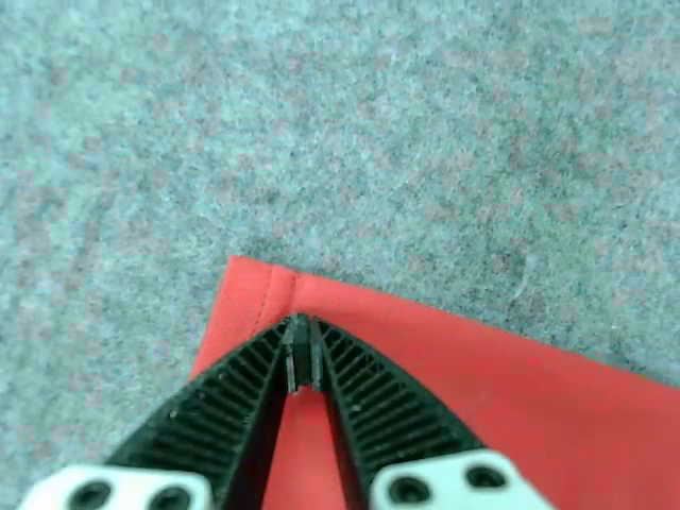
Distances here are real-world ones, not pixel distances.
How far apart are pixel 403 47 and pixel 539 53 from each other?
0.041m

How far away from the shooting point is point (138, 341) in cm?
12.8

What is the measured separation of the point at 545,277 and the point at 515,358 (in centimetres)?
2.8

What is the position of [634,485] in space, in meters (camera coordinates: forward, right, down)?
(0.137, 0.088, 0.067)

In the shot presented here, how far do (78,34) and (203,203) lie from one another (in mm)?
53

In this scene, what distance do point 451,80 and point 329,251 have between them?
0.197ft

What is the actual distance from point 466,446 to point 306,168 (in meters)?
0.081

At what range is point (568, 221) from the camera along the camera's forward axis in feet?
0.472

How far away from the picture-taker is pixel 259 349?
0.113 metres

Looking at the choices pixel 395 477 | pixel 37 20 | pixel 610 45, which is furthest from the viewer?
pixel 610 45

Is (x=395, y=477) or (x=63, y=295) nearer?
(x=395, y=477)

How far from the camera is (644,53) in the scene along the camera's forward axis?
0.147 metres

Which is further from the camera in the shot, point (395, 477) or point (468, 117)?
point (468, 117)

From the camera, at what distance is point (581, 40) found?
144mm

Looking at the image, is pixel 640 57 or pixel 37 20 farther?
pixel 640 57

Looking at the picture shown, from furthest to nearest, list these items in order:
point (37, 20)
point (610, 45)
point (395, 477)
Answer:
point (610, 45) → point (37, 20) → point (395, 477)

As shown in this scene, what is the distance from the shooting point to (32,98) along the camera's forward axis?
12.4 centimetres

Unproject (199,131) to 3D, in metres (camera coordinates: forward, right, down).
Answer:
(0.130, -0.034, -0.031)

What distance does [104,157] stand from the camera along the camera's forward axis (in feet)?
0.414

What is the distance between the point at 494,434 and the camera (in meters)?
0.132

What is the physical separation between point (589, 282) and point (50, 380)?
6.02 inches

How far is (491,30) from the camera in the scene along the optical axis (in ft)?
0.460

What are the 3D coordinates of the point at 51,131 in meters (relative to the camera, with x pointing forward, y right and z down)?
(0.125, -0.071, -0.030)
